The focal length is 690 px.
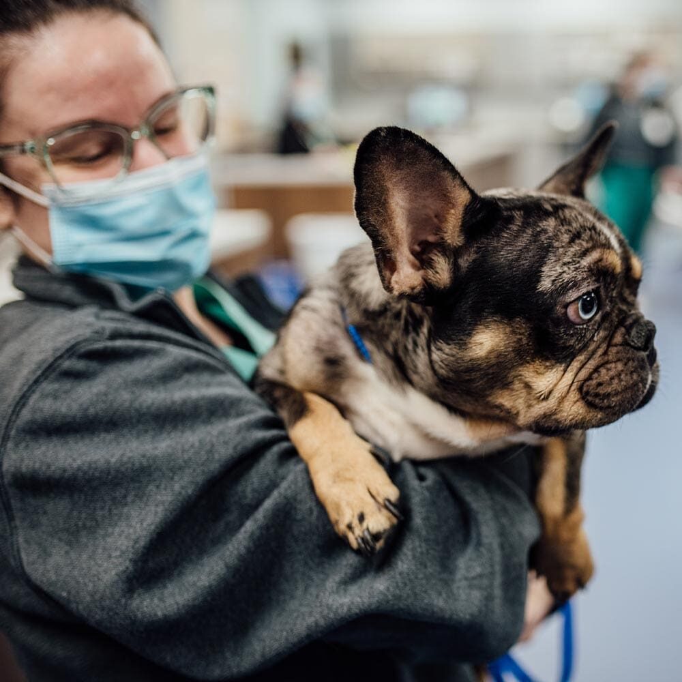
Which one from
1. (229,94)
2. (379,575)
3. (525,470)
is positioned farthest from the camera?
(229,94)

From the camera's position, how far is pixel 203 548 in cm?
91

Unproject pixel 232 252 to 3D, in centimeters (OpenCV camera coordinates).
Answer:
(-47, -38, 302)

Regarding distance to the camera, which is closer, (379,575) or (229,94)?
(379,575)

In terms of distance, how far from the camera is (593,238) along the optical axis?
964 mm

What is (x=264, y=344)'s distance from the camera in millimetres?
1502

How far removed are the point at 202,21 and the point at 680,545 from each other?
8649 mm

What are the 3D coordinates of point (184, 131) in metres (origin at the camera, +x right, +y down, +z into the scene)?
(-0.32, -0.43, 1.42)

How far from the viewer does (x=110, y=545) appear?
2.84ft

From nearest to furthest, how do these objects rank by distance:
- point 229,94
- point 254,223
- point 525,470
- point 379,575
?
point 379,575, point 525,470, point 254,223, point 229,94

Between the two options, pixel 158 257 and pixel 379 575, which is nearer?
pixel 379 575

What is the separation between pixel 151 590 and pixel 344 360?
0.46 metres

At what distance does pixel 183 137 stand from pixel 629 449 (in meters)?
3.11

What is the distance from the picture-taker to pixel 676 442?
374cm

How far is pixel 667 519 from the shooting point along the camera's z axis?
304 centimetres

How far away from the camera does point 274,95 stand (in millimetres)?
11703

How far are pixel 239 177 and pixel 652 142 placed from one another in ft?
11.9

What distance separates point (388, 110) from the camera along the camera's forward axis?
11.1 metres

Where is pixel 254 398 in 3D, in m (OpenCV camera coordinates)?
(-0.14, 0.09, 1.09)

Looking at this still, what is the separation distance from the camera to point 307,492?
3.10 feet

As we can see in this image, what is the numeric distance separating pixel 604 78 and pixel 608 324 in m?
10.7

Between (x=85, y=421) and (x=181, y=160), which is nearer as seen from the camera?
(x=85, y=421)

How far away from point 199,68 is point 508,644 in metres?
8.98
